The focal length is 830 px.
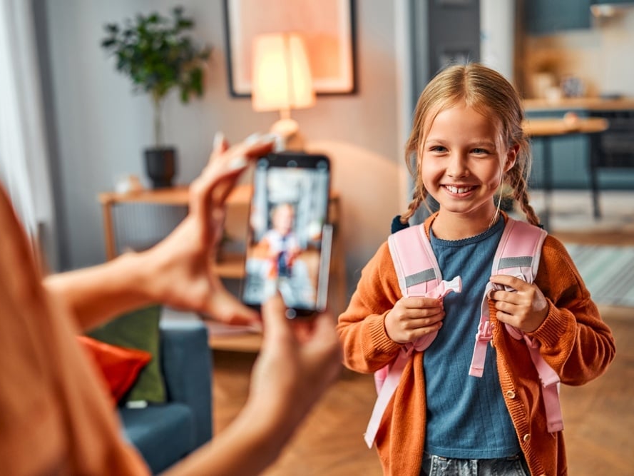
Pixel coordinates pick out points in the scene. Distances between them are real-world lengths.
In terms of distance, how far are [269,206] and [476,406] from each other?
574mm

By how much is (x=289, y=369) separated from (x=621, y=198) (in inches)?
280

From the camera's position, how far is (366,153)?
3.62 metres

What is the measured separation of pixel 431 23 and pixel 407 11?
111 millimetres

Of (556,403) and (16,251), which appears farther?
(556,403)

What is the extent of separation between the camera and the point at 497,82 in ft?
3.77

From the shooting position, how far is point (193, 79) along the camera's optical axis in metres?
3.78

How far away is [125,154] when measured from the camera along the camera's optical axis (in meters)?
4.11

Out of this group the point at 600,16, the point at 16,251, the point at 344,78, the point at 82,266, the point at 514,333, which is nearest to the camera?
the point at 16,251

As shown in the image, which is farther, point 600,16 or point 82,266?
point 600,16

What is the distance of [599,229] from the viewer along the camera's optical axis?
617 cm

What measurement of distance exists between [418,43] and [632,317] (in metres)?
1.82

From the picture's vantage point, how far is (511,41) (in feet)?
25.4

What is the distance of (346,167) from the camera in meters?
3.66

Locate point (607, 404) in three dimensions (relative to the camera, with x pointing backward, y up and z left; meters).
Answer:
(-3.17, -0.64, -1.11)

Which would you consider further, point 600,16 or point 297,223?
point 600,16

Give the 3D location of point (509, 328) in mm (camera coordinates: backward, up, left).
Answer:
(-1137, -124, -265)

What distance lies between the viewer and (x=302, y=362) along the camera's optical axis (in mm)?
414

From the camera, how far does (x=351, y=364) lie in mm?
1207

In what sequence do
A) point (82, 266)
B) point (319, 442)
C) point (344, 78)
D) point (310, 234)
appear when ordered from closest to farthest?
point (310, 234), point (319, 442), point (344, 78), point (82, 266)

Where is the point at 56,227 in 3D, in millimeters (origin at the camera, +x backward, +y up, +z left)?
(-4226, 55, 1335)

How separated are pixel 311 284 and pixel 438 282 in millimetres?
577

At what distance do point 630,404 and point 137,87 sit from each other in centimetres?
252
